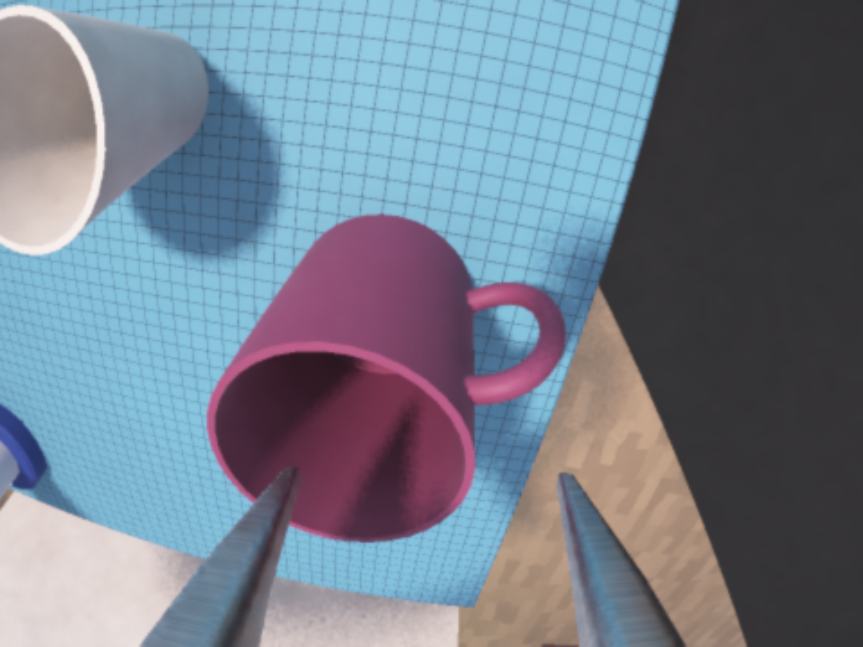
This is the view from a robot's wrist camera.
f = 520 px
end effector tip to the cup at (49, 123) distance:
216 mm
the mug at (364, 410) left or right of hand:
Left
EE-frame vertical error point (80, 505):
216 mm down
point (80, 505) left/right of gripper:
Left
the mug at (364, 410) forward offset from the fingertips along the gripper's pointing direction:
91 mm
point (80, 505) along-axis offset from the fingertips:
127 mm
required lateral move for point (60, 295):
Left
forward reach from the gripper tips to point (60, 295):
129 mm
